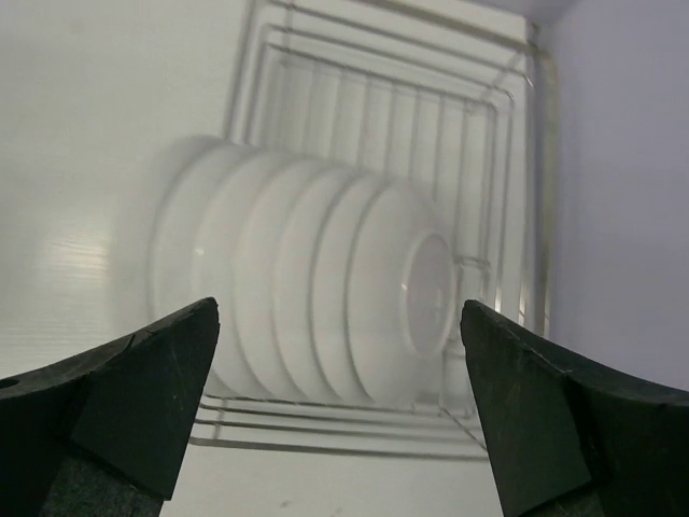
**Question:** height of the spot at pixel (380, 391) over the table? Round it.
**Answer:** Its height is 0.10 metres.

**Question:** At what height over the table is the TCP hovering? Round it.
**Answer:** I'd estimate 0.29 metres.

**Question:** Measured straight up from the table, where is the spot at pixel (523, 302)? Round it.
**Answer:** It's 0.00 metres up.

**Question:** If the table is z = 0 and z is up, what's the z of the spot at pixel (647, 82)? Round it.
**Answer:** Its height is 0.13 metres.

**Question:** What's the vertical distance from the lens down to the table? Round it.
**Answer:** It's 0.44 metres up.

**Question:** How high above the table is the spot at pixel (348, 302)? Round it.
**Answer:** It's 0.15 metres up.

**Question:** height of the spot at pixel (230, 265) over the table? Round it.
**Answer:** Its height is 0.16 metres.

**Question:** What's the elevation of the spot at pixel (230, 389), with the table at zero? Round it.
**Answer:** Its height is 0.12 metres.

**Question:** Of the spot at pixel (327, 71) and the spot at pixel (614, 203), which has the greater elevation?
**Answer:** The spot at pixel (614, 203) is higher.

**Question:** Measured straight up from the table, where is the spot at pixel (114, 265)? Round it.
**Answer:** Its height is 0.18 metres.

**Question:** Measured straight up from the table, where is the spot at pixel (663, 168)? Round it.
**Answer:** Its height is 0.14 metres.

